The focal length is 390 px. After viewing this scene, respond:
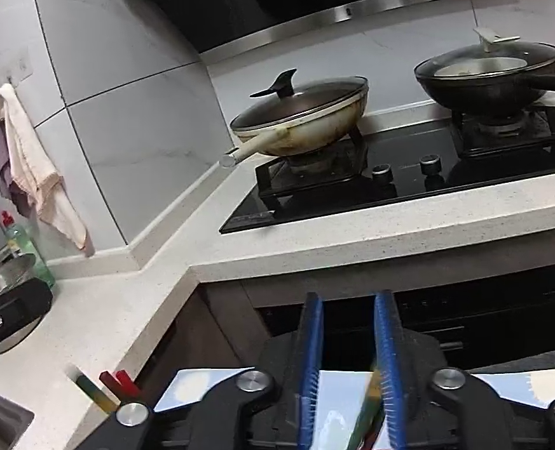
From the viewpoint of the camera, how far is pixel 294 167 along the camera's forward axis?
88.7 centimetres

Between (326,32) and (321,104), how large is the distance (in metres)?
0.384

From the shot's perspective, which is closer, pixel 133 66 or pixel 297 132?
pixel 297 132

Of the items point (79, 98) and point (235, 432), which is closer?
point (235, 432)

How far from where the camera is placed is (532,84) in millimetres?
519

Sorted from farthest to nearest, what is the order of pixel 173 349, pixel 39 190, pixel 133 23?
pixel 133 23
pixel 39 190
pixel 173 349

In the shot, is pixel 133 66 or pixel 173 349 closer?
pixel 173 349

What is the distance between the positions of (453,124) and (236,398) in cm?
90.9

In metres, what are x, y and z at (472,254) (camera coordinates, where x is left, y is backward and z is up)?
(-0.296, -0.552, -0.048)

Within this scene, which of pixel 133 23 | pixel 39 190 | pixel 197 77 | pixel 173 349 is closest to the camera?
pixel 173 349

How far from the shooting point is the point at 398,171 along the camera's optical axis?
2.461 feet

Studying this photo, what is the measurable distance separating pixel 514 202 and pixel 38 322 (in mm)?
935

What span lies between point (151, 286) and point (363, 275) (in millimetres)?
380

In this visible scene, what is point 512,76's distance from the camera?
0.553m

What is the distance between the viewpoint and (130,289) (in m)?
0.710

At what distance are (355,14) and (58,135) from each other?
2.466 ft

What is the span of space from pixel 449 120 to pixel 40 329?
108.2 centimetres

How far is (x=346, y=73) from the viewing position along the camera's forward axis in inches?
40.29

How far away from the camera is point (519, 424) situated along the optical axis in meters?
0.061

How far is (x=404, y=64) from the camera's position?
96.1cm

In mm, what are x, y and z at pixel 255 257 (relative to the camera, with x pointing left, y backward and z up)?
(38, -660, -54)

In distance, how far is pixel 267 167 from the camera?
0.861m

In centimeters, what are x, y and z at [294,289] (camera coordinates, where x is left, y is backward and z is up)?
(-2.8, -68.2, -11.2)
